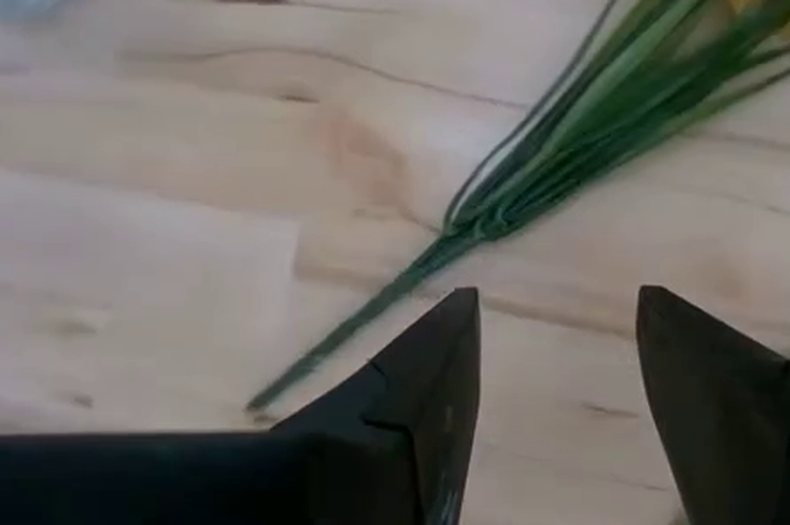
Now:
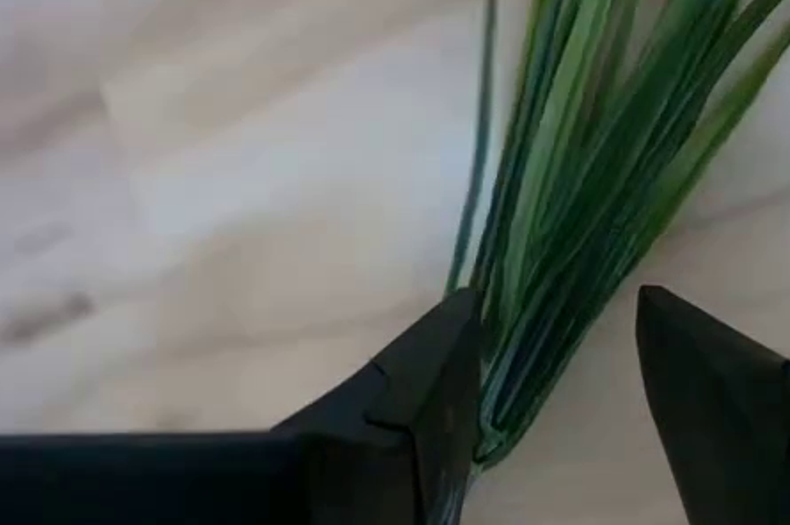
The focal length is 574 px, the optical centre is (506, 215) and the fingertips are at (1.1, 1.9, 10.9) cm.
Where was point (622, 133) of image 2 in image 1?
[656, 83]
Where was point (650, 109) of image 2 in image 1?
[680, 76]
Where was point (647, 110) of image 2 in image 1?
[678, 76]
